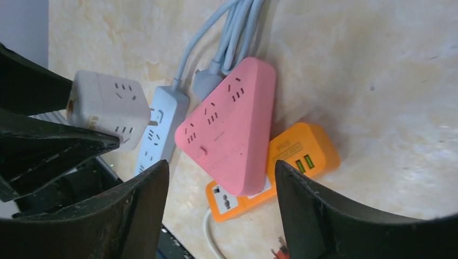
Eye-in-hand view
**how far is the orange USB charger away from the gripper tips
Tell me briefly.**
The orange USB charger sits 3.7 inches from the gripper's fingertips.

**Would the gripper still be short of the pink power strip after advancing 5 inches in the direction it points?**
No

